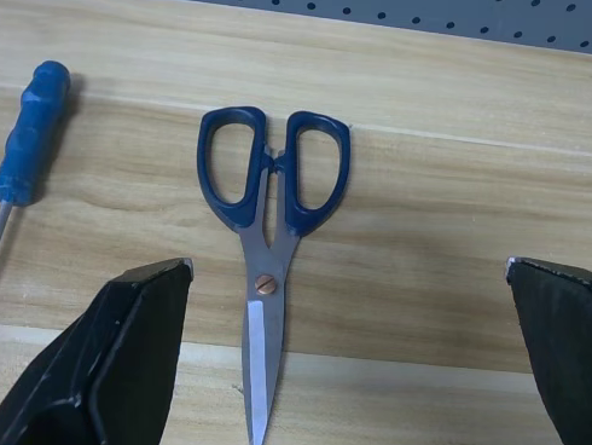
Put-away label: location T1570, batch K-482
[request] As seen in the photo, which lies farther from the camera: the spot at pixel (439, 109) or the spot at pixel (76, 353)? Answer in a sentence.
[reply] The spot at pixel (439, 109) sits farther back.
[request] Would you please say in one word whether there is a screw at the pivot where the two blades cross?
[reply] Yes
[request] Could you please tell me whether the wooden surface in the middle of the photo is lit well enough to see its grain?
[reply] Yes, the lighting is bright enough to show the wood grain clearly.
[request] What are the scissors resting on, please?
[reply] On a wooden surface
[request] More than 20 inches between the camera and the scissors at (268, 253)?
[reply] No.
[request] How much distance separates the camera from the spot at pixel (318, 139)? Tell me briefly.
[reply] Looks like 10.8 inches.
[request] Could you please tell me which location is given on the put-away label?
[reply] T1570
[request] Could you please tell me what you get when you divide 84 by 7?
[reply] Dividing 84 by 7 gives 12.
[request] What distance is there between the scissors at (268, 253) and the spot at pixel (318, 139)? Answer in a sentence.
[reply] They're about 3.1 inches apart.
